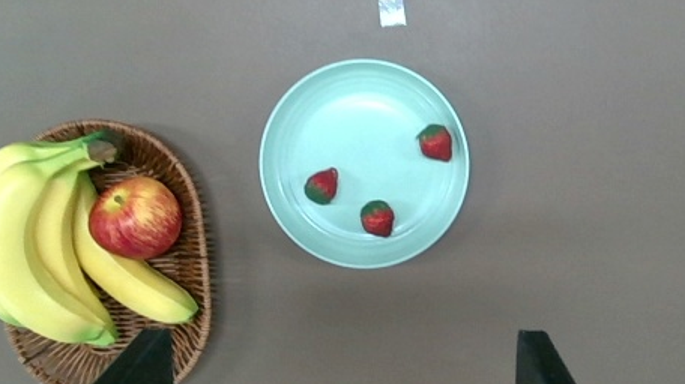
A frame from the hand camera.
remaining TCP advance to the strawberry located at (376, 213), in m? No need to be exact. 0.38 metres
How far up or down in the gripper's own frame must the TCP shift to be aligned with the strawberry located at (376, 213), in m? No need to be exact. 0.06 metres down
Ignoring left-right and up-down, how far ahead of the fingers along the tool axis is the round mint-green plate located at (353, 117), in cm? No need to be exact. 41 centimetres
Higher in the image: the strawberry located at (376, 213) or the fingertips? the strawberry located at (376, 213)
